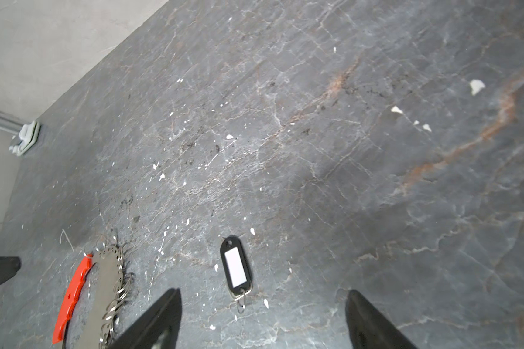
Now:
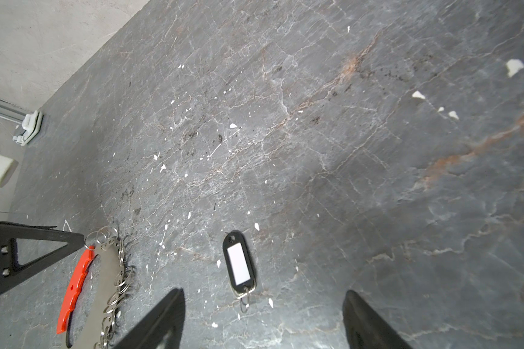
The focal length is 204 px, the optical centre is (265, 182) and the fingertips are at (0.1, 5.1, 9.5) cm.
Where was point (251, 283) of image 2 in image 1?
[247, 285]
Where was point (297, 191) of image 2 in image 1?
[290, 197]
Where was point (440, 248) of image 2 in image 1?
[417, 247]
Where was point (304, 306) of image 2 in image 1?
[297, 305]
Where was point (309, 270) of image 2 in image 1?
[302, 271]
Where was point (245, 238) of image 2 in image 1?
[241, 242]
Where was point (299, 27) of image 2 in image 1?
[290, 47]
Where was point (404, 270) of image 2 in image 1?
[387, 268]
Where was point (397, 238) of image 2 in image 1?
[380, 239]
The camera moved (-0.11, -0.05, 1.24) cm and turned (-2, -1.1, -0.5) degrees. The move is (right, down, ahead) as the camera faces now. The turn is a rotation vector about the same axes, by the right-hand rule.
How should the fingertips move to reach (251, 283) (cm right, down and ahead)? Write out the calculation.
Match in image 1: (247, 285)
Lens distortion: small
Corrected for the turn = (247, 285) rotated by (2, 1.1, 0.5) degrees = (250, 276)
Parallax in y = 276 - 283 = -7 px, too small to triangulate
Depth by eye ≈ 16.7 cm
Right of the camera ≈ -1.1 cm
Down from the camera ≈ 7.7 cm
From the fingertips = (right, down, depth) - fingertips = (-1.1, 7.7, 16.7) - (0.1, 5.1, 9.5) = (-1.2, 2.6, 7.2) cm
Would closing now pinch that exact spot? no
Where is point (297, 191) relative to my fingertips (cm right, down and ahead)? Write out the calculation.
Match in image 1: (290, 197)
Lens distortion: small
Corrected for the turn = (290, 197) rotated by (2, 1.1, 0.5) degrees = (294, 190)
Parallax in x = 294 - 297 = -3 px, too small to triangulate
Depth by eye ≈ 16.9 cm
Right of the camera = (x - centre x) × depth / focal length = (297 - 265) × 16.9 / 204 = 2.7 cm
Down from the camera = (y - centre y) × depth / focal length = (191 - 182) × 16.9 / 204 = 0.7 cm
From the fingertips = (right, down, depth) - fingertips = (2.7, 0.7, 16.9) - (0.1, 5.1, 9.5) = (2.6, -4.4, 7.4) cm
Would closing now pinch that exact spot? no
